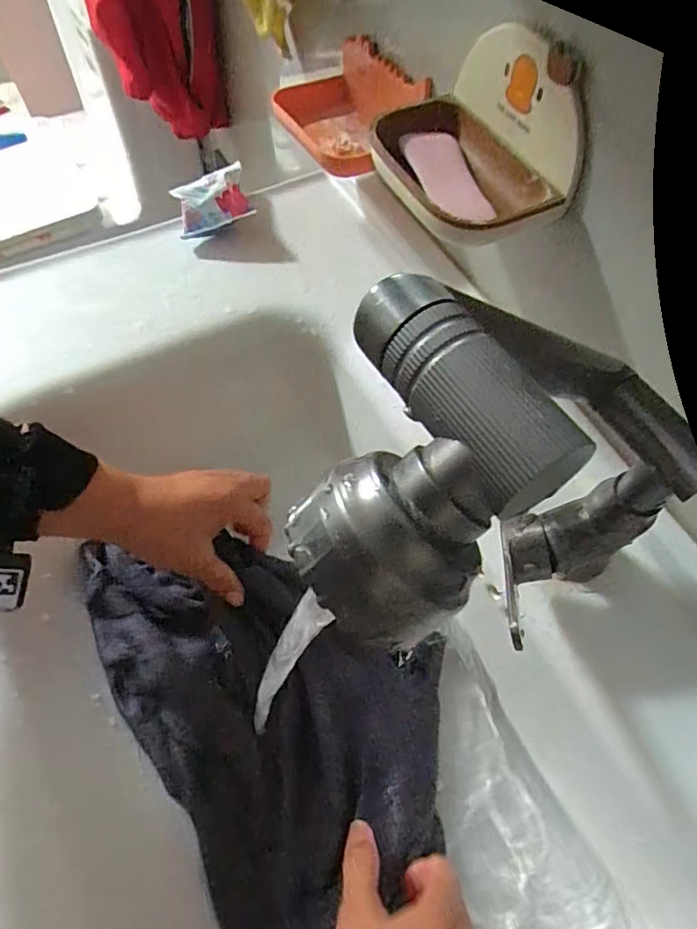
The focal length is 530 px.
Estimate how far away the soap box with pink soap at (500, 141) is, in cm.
33.6
